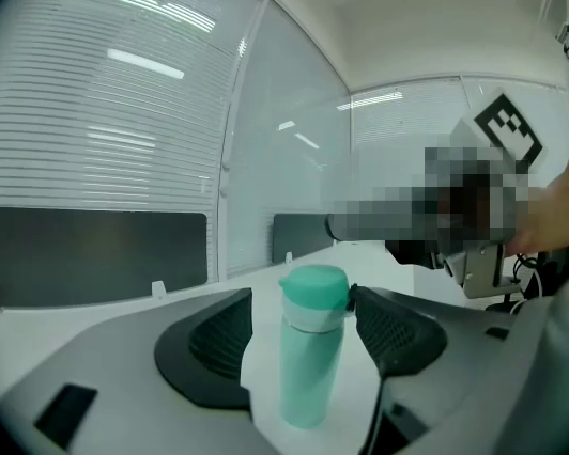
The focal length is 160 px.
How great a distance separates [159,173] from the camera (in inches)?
16.11

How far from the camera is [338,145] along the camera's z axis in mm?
1213

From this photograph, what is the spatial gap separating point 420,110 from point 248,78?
1.50 metres

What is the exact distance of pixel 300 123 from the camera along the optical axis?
2.711 ft

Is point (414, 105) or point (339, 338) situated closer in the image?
point (339, 338)

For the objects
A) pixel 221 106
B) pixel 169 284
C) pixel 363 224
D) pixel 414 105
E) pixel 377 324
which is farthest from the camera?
pixel 414 105

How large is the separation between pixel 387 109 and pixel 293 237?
60.39 inches

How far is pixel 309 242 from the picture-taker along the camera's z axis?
96.9 centimetres

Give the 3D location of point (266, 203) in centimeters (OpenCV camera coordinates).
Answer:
(-8.1, -10.9, 73.2)

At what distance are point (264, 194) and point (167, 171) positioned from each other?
398mm

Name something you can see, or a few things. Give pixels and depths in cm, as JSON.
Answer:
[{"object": "cup", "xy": [311, 352], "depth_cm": 10.9}]

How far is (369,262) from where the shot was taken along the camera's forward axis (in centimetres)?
85.3

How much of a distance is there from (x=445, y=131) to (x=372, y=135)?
67.9 cm

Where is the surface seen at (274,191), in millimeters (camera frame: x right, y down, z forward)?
(-50, -170, 756)

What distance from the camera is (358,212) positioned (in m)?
0.10

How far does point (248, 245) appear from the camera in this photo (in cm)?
68.6

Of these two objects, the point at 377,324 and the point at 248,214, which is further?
the point at 248,214

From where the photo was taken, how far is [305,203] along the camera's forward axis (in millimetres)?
949
